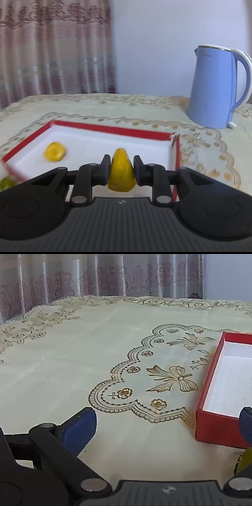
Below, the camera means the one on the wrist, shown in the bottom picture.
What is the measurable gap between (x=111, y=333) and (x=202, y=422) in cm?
30.0

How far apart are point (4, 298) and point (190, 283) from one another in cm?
99.4

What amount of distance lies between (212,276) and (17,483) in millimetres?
1418

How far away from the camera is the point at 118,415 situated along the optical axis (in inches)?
10.04

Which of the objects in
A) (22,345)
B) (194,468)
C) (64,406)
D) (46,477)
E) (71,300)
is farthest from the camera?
(71,300)

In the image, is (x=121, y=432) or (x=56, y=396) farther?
(x=56, y=396)

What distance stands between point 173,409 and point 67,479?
19.4cm

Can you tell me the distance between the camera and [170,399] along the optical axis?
0.878 feet

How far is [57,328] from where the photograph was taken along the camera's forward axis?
1.671ft

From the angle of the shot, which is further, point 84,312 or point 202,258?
point 202,258

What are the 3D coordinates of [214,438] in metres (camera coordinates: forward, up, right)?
(0.198, -0.051, 0.072)

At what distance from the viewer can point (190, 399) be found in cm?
26.3

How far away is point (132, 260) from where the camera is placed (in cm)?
99.0

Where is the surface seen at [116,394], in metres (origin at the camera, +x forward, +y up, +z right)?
(0.287, -0.017, -0.010)

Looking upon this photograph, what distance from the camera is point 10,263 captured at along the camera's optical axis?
0.71 m

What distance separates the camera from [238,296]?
1.19 m

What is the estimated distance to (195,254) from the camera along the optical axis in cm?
122.0

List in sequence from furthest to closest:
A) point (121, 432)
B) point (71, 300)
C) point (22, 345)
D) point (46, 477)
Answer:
point (71, 300) → point (22, 345) → point (121, 432) → point (46, 477)

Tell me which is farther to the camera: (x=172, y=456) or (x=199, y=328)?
(x=199, y=328)

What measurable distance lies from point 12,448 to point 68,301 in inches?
25.83

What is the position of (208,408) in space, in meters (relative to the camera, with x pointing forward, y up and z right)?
(0.244, -0.030, 0.082)

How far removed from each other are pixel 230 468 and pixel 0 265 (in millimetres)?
839

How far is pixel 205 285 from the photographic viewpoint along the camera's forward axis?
130.1cm
